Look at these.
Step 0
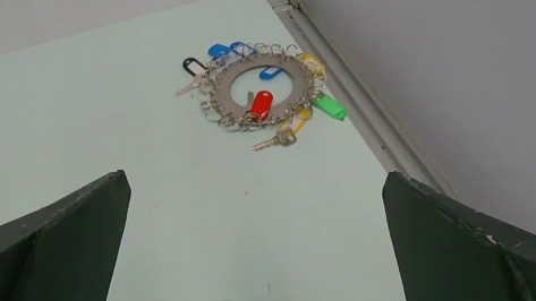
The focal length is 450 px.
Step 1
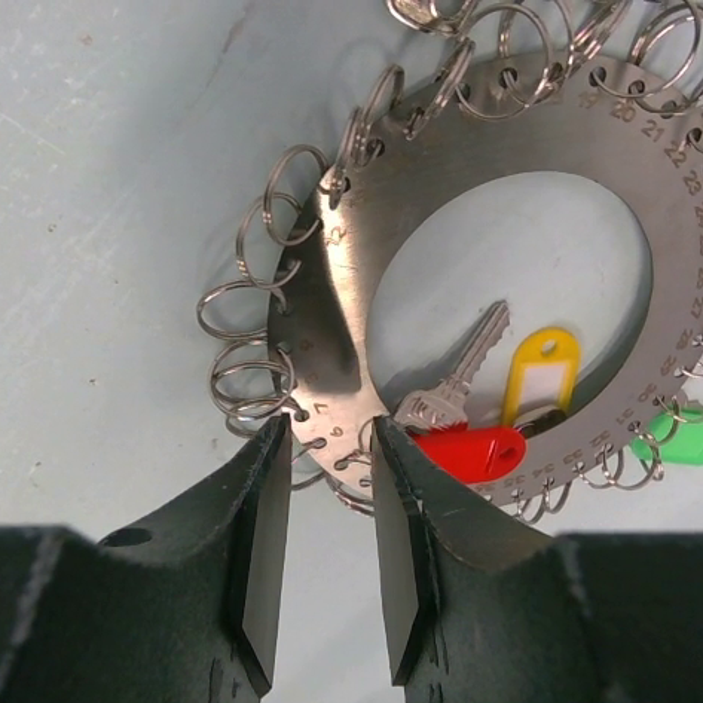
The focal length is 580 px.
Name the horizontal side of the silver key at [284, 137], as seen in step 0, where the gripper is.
left
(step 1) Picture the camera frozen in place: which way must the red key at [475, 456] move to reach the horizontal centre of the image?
left
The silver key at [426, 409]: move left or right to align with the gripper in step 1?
left
